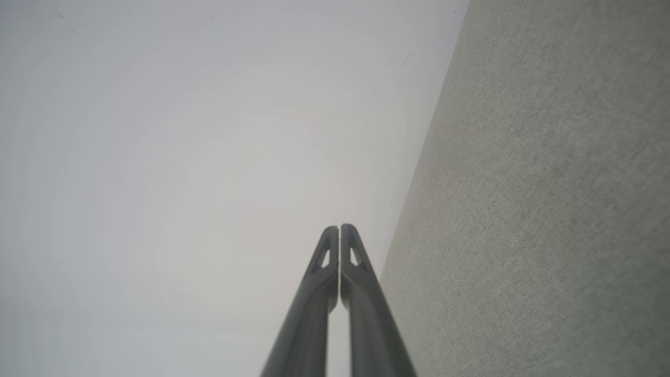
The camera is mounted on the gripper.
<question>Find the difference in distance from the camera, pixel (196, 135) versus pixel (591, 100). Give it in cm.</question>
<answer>39.5 centimetres</answer>
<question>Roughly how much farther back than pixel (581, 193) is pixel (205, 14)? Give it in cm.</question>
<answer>30.2 centimetres</answer>
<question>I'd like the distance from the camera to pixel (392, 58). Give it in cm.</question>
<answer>49.1 centimetres</answer>
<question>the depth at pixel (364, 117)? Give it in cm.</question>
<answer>53.7 centimetres</answer>
